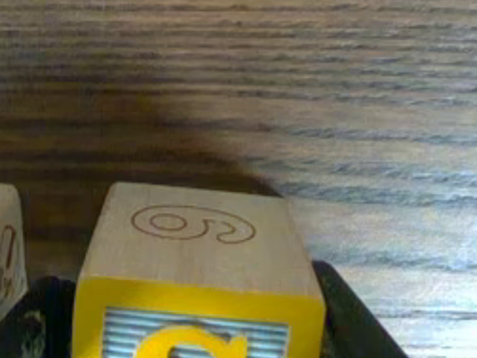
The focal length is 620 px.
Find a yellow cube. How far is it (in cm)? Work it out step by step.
Pixel: (198, 301)
Endpoints: (75, 307), (324, 317)
Size in the image = √((324 − 75)² + (317 − 307)²) = 249 px
Actual size ≈ 3.0 cm
Distance = focal length × actual size / size in the image = 620 × 3.0 / 249 = 7.5 cm
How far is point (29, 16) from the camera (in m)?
0.099
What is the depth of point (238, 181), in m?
0.103
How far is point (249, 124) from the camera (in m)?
0.101
